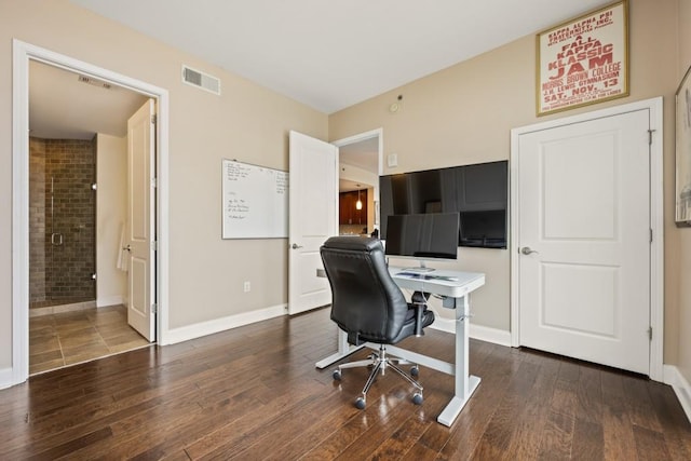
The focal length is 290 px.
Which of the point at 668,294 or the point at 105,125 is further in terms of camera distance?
the point at 105,125

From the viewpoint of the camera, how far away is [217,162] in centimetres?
322

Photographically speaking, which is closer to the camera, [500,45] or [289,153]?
[500,45]

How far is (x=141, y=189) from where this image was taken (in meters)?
3.07

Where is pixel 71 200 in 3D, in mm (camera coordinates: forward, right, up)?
(4473, -4158, 459)

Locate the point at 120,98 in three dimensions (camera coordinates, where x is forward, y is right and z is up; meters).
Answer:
(3.26, -2.49, 1.46)

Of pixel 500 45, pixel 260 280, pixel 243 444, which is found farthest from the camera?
pixel 260 280

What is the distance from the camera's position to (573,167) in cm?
245

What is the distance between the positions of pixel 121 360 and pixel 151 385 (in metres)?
0.66

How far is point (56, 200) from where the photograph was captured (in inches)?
176

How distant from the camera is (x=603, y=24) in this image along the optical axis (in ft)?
7.63

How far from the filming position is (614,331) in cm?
228

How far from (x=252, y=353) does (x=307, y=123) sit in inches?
121

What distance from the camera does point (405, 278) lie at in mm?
2076

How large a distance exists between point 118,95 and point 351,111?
2.73 metres

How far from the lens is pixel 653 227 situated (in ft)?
6.96

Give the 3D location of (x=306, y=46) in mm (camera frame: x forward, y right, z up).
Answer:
(2854, -382, 1779)

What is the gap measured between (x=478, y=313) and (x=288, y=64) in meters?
3.27

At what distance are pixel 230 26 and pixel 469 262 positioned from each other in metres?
3.13

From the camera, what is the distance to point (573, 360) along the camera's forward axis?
2.46 m

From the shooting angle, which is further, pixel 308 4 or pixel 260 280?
pixel 260 280

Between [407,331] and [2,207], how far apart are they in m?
2.89

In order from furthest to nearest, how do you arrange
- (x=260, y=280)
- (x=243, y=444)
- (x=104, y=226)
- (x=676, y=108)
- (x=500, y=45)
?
1. (x=104, y=226)
2. (x=260, y=280)
3. (x=500, y=45)
4. (x=676, y=108)
5. (x=243, y=444)
